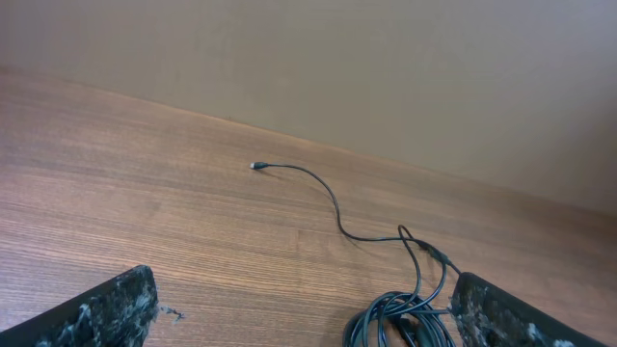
Query: How far away along the pointing direction is the small plug near (257, 165) from the gripper fingertips in millimetres? A rough figure will do. Digits only.
Result: 366
Query: What left-right shift would put the TCP in line with the small plug near (257, 165) in millimetres? A rough figure will do. Digits only. Positive means right.
Result: -79
